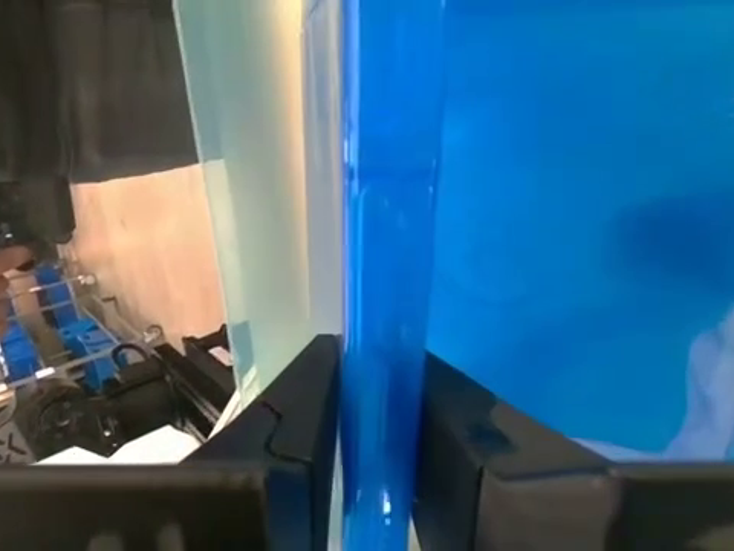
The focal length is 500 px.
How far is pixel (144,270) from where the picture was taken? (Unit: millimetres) 2992 mm or so.
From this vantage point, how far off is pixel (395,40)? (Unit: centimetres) Pixel (395,40) sits about 6.1 cm away.
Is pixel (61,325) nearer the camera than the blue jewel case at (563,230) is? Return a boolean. false
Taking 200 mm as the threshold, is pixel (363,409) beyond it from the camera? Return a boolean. false
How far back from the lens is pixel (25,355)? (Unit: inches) It's roughly 119.3 in from the lens.
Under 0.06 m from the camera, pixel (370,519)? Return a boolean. false
